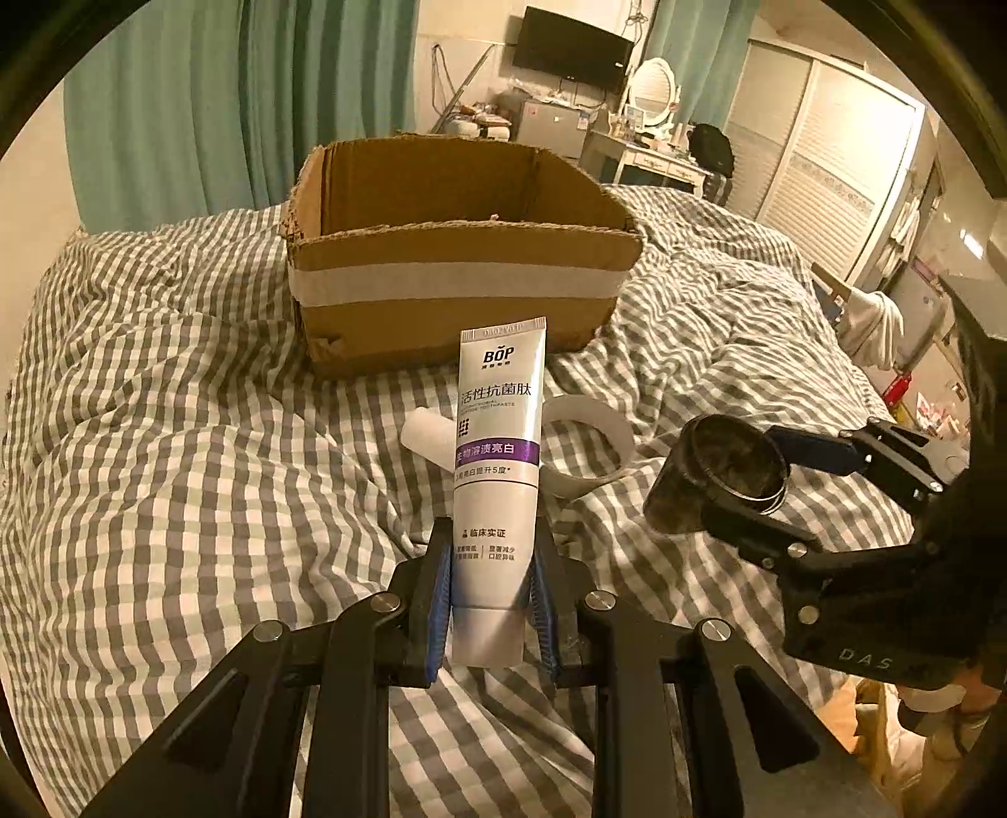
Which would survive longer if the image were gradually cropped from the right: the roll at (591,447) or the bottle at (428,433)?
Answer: the bottle
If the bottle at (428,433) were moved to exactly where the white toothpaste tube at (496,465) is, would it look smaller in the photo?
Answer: no
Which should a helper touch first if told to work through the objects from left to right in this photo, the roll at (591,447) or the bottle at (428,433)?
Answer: the bottle
